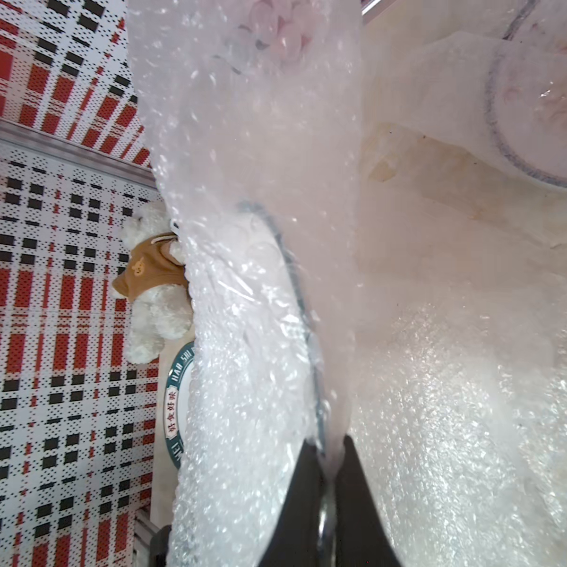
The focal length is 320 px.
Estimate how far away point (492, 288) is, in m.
0.272
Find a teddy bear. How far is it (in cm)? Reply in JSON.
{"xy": [150, 282], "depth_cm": 61.1}
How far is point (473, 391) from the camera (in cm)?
27.1
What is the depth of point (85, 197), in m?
0.738
